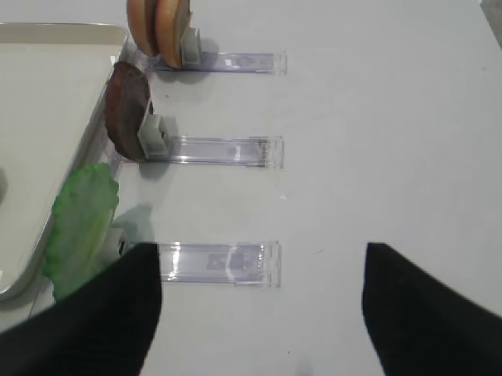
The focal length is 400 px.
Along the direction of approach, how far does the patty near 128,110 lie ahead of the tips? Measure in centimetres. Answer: It's 25.7 cm.
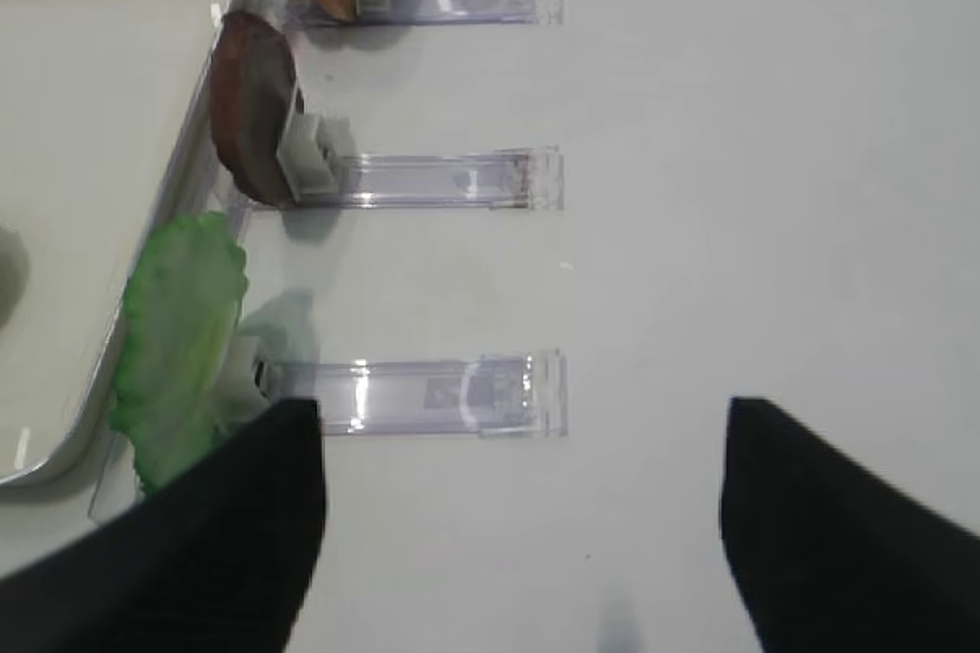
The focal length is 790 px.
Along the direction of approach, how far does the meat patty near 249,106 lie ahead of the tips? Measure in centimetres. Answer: It's 25.6 cm.
